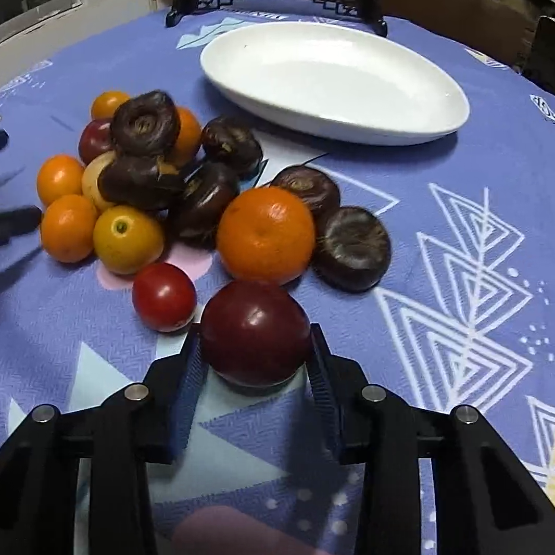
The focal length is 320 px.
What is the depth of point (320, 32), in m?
0.32
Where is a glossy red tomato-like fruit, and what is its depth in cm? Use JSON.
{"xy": [163, 290], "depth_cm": 12.4}
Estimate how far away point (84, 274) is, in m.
0.15
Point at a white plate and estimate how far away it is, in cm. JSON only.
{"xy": [328, 81], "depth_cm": 27.8}
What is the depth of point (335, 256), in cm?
14.3
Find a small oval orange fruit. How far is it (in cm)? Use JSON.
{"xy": [267, 229], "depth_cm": 13.0}
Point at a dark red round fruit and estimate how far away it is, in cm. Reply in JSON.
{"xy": [93, 142], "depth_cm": 18.3}
